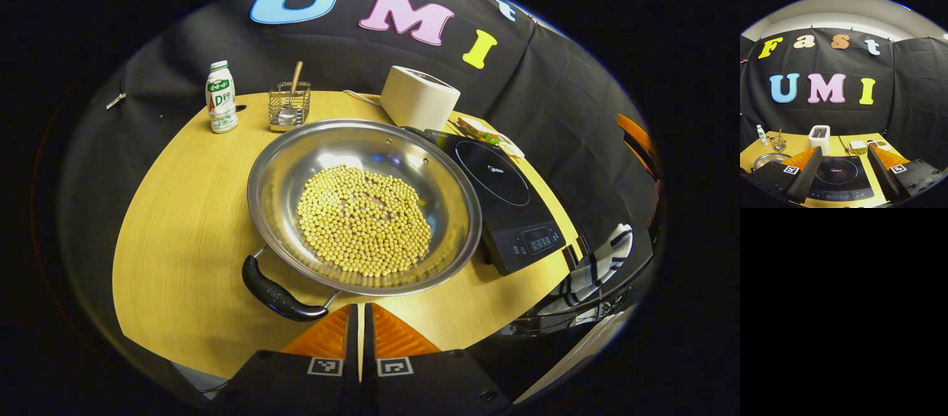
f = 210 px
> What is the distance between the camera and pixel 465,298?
Roughly 22.8 cm.
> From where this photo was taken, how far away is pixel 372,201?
Roughly 27.6 cm.
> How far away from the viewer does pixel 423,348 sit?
Roughly 7.6 cm.
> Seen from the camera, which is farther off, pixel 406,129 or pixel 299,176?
Pixel 406,129.
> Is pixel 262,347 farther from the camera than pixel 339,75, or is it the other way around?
Pixel 339,75.
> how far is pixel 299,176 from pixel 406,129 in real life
Roughly 22.8 cm.
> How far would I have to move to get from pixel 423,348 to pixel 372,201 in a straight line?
Roughly 22.1 cm.
